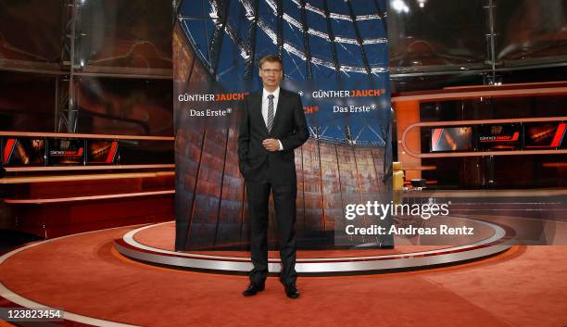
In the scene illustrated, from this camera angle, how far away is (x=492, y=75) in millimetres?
8133

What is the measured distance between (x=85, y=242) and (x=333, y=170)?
3.20 meters

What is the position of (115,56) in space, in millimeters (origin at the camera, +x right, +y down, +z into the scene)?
(-2987, -1909, 8102)

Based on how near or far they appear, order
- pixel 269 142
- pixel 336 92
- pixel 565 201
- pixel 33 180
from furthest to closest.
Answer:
pixel 565 201 → pixel 33 180 → pixel 336 92 → pixel 269 142

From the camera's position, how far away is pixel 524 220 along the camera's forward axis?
655 centimetres

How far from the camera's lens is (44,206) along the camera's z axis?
609cm

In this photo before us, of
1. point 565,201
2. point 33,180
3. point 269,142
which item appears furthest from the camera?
point 565,201

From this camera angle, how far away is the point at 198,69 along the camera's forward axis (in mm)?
3951

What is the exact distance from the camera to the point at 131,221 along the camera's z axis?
723 cm

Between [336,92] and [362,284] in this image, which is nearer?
[362,284]

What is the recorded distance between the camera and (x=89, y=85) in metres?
7.99

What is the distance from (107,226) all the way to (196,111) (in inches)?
146

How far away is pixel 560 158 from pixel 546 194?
2.80ft

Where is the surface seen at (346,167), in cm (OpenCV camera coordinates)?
(54, 3, 390)

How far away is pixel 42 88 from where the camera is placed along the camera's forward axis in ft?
25.0

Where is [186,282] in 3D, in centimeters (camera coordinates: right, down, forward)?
(-70, 85, 328)

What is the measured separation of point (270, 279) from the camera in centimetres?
334

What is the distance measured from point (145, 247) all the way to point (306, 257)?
61.4 inches

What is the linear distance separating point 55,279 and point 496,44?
25.8 ft

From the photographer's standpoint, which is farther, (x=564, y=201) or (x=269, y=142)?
(x=564, y=201)

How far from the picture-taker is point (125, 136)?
7438 millimetres

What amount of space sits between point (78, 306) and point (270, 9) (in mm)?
2745
